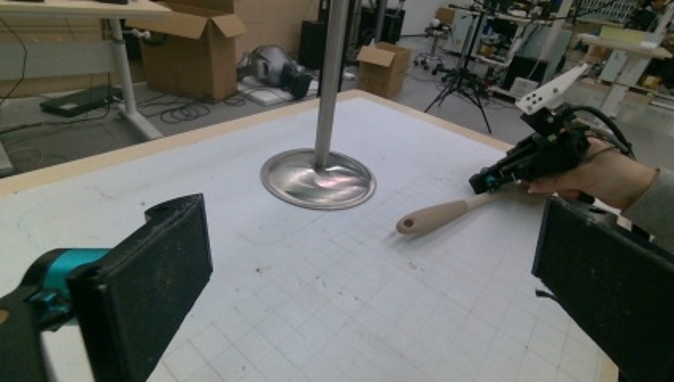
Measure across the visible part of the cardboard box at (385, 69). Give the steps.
True size ≈ 38.8 cm
Opposite edges: (361, 63), (404, 74)
Size in the image = √((404 − 361)² + (74 − 63)²) = 44 px
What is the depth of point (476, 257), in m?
0.36
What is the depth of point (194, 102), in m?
2.25
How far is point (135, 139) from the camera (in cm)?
174.5
